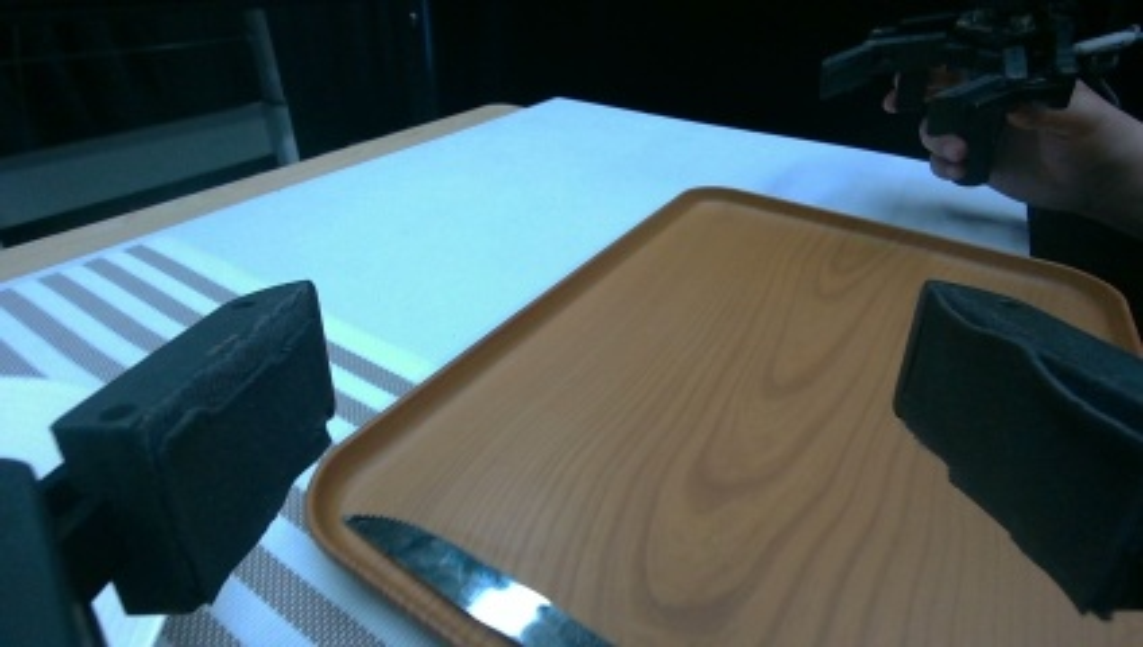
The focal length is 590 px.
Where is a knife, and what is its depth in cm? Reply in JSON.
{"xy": [486, 594], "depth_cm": 17.8}
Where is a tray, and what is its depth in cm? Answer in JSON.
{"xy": [656, 448], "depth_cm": 23.5}
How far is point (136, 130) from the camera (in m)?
1.228
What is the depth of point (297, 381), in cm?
7.8
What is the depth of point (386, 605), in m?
0.177
